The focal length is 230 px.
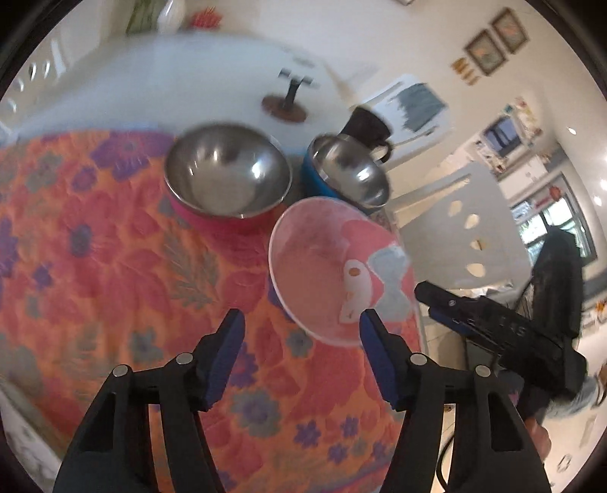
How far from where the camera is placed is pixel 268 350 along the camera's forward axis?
0.201 meters

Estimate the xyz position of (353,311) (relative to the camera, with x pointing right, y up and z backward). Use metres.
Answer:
(0.057, -0.064, -0.244)

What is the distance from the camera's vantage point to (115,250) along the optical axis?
0.555ft

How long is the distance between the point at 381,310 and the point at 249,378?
14.0cm

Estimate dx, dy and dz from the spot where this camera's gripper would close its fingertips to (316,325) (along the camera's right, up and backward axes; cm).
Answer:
(1.7, -4.0, -10.0)

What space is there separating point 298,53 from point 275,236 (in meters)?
0.833

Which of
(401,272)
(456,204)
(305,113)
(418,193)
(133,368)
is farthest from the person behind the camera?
(418,193)

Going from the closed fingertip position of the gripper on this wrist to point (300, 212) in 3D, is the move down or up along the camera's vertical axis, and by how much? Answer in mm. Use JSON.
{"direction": "up", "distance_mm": 72}

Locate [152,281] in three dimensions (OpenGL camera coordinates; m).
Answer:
(-0.133, -0.025, -0.178)

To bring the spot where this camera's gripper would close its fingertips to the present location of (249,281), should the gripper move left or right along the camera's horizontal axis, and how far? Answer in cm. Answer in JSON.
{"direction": "left", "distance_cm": 5.0}

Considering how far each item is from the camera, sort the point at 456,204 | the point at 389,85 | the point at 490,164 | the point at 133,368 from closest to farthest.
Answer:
the point at 133,368, the point at 456,204, the point at 389,85, the point at 490,164

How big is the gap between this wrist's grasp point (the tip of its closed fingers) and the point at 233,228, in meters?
0.104

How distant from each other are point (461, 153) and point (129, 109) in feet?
14.211

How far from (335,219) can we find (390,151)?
18.9cm

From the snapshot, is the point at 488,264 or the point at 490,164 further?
the point at 490,164

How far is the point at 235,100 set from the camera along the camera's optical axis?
34.3 centimetres

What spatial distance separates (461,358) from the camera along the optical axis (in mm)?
1443

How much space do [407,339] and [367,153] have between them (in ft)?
0.861

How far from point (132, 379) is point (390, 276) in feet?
0.751

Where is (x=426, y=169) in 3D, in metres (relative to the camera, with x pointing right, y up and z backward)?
(0.869, 0.580, -1.371)

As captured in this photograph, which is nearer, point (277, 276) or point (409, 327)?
point (277, 276)

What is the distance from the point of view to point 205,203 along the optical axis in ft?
0.684

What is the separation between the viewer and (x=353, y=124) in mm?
337

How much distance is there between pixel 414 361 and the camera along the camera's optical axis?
0.238 feet

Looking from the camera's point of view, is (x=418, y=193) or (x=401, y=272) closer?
(x=401, y=272)

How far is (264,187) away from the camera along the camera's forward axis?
22.0 centimetres

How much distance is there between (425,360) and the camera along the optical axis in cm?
7.2
